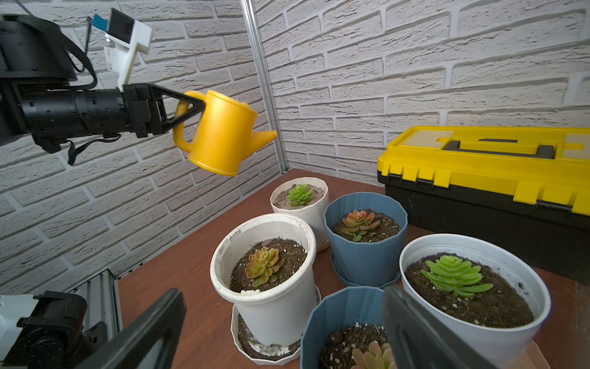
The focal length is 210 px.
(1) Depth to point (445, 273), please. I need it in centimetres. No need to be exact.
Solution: It's roughly 26 centimetres from the lens.
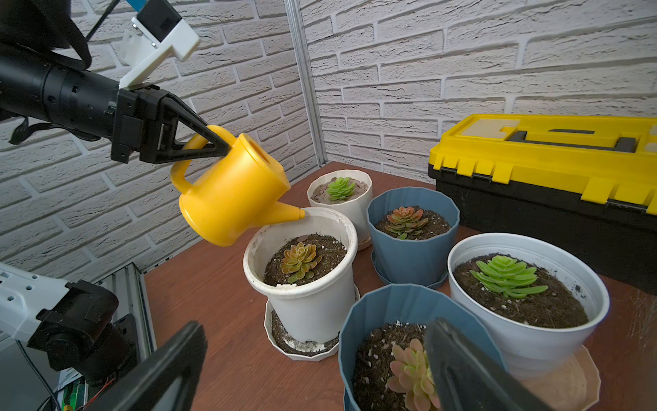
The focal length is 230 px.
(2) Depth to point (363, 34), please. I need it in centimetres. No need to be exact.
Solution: It's roughly 65 centimetres from the lens.
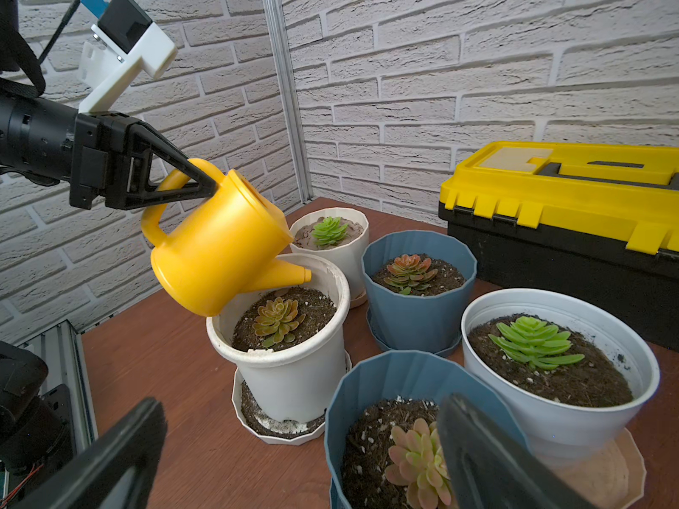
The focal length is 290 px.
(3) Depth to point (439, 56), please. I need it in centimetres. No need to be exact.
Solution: It's roughly 56 centimetres from the lens.
